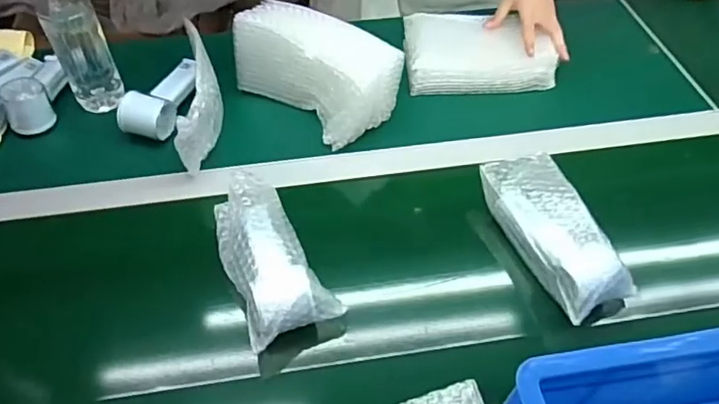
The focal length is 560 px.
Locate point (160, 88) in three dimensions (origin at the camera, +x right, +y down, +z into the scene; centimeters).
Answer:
(-27.5, -15.6, 75.8)

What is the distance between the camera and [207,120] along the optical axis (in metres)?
0.683

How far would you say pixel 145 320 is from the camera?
1069 mm

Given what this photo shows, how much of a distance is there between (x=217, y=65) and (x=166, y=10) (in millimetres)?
810

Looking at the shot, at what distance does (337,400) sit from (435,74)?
74.1 centimetres

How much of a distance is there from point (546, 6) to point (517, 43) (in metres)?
0.071

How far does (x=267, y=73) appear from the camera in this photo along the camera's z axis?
2.489 ft

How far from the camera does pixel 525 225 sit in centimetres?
63.7

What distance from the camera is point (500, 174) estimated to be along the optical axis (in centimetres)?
66.9

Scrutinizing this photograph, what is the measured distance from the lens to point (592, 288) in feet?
1.897

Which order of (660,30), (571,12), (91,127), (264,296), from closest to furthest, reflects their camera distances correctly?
(264,296) < (91,127) < (660,30) < (571,12)

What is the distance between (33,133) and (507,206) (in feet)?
2.077

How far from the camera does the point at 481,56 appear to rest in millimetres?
807

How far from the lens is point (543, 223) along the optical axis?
0.629 metres

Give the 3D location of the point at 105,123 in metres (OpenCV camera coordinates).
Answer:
(-0.367, -0.113, 0.792)

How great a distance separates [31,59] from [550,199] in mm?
735

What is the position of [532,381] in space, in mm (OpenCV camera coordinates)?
(121, 126, 402)

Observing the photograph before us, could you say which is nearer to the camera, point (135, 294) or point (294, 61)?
point (294, 61)

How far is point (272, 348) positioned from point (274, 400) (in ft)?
2.045

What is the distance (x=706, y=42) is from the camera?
0.937 m

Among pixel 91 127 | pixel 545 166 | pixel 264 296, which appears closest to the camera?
pixel 264 296

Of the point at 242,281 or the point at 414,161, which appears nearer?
the point at 242,281

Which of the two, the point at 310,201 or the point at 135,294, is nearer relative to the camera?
the point at 310,201
